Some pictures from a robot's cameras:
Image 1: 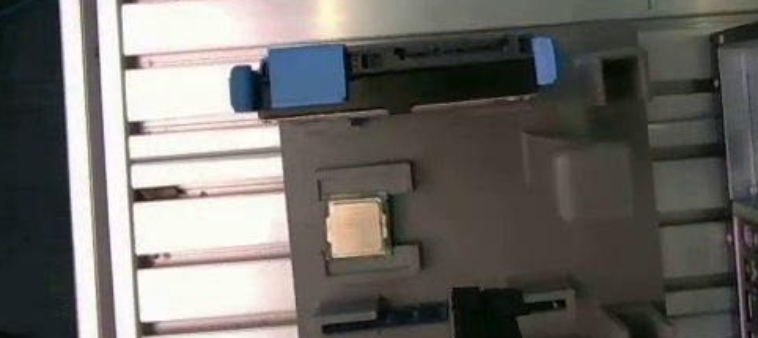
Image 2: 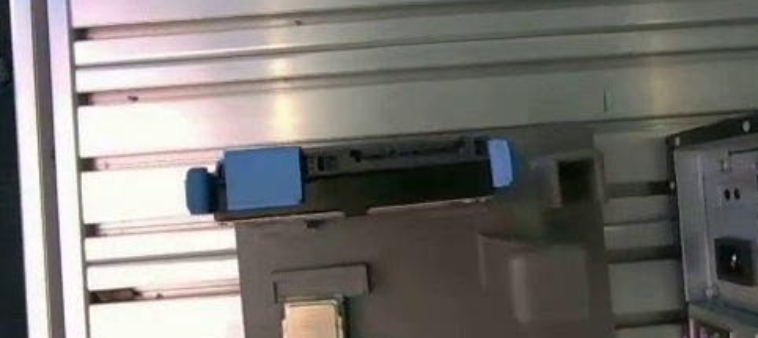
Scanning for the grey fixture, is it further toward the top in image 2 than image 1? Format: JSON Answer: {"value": "no"}
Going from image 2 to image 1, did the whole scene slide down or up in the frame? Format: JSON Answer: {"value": "up"}
